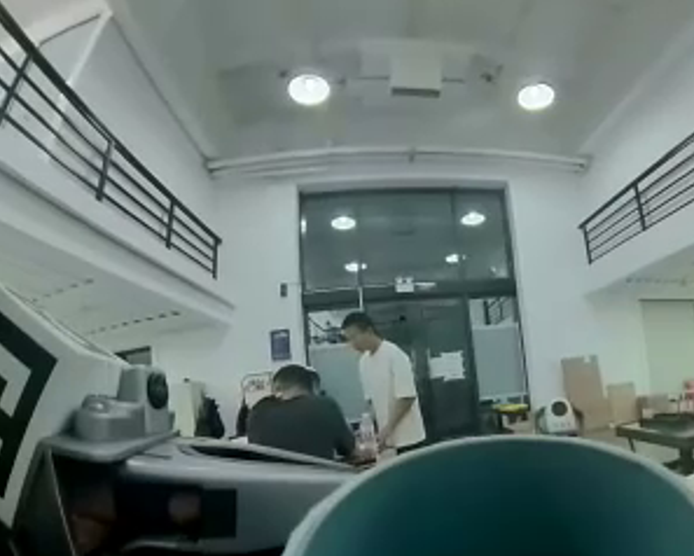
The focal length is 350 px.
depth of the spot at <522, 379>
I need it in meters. 5.238 m
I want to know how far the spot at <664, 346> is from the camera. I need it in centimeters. 464.3 cm
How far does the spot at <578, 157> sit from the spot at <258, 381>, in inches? 256.0 in
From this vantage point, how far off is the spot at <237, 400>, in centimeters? 541.4 cm
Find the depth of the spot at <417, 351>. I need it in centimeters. 561.4 cm
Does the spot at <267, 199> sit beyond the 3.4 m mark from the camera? yep
